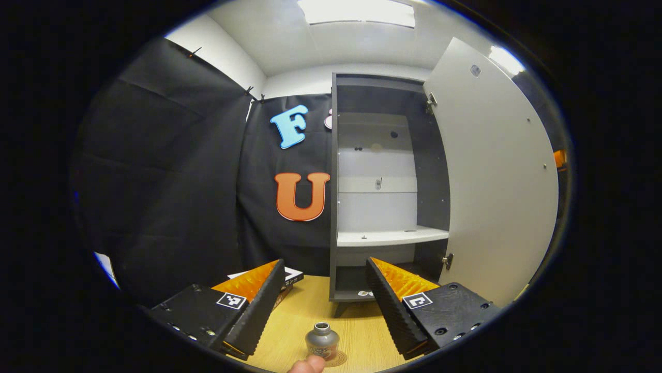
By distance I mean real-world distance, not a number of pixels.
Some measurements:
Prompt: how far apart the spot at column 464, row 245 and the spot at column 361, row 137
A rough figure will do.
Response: 0.61m

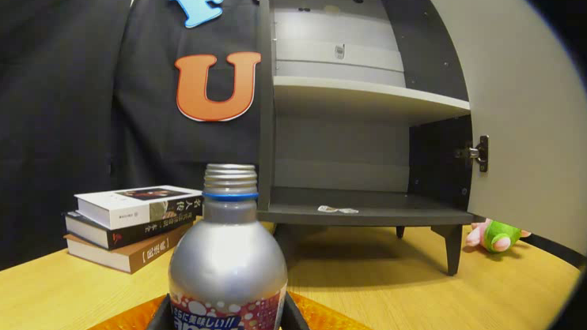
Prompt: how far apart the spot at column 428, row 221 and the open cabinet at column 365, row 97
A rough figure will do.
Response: 0.23m

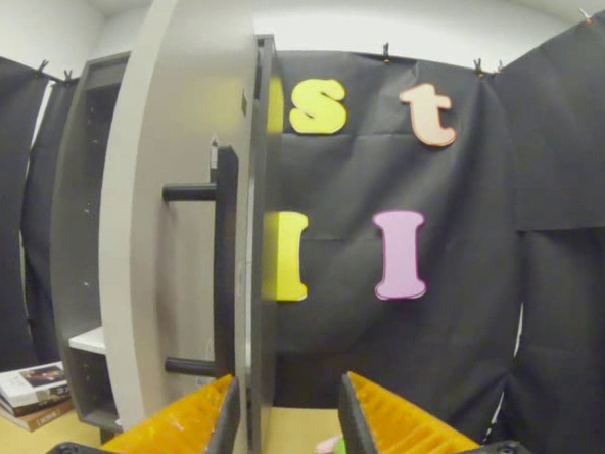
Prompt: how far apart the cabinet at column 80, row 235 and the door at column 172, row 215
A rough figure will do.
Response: 0.52m

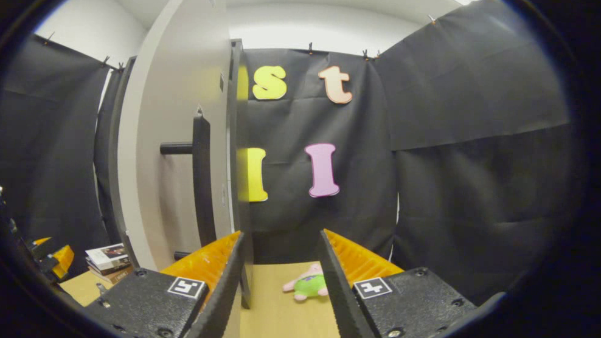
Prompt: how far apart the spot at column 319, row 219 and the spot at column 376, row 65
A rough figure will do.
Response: 1.14m

